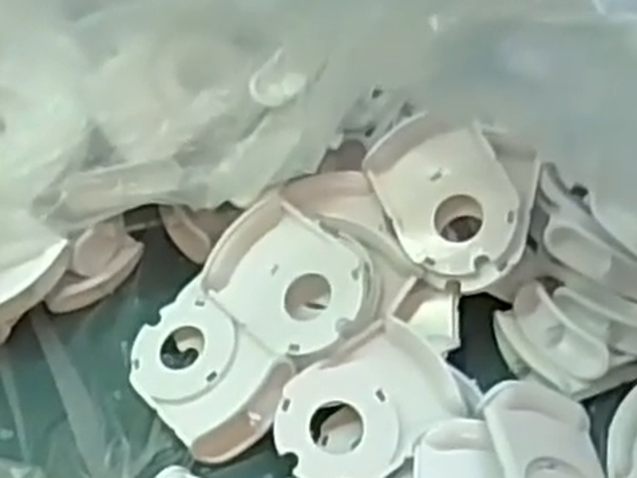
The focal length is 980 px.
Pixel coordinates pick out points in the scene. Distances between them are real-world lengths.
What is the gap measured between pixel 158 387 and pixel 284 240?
0.091 meters

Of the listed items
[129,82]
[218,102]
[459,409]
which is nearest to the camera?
[459,409]

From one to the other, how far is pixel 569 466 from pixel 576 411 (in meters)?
0.029

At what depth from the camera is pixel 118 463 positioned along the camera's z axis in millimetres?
421

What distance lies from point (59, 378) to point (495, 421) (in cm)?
20.4

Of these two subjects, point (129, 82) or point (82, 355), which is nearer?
point (82, 355)

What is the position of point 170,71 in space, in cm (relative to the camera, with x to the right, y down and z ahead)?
(-7.9, -8.9, 51.9)

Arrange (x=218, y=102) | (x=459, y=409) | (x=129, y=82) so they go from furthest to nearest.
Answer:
1. (x=129, y=82)
2. (x=218, y=102)
3. (x=459, y=409)

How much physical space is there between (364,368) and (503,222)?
93mm

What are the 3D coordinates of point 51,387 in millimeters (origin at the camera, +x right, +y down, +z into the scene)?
(-126, 70, 457)

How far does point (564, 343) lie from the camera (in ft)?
1.514

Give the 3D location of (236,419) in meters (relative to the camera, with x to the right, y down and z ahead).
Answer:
(-0.036, 0.079, 0.424)

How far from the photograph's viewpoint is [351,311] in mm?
434

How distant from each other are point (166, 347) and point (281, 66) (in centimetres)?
14.5

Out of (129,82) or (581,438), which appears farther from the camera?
(129,82)

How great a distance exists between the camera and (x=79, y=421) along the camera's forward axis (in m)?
0.440

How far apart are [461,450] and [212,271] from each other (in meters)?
0.145

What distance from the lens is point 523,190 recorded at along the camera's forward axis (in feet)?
1.517

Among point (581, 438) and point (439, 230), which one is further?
point (439, 230)

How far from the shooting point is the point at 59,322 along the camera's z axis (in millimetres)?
494

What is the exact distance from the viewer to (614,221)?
42.9 cm

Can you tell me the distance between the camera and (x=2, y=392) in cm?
46.0

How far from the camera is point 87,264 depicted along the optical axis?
490 millimetres
